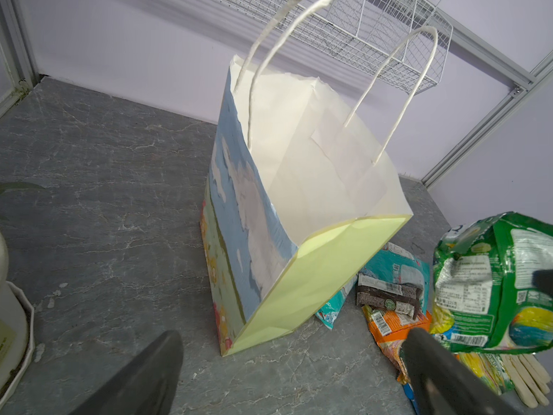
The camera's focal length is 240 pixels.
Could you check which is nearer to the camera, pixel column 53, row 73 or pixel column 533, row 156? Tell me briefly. That would be pixel column 53, row 73.
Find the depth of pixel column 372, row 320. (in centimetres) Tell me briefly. I'd say 42.0cm.
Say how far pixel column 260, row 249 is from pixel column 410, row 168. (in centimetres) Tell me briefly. 91.1cm
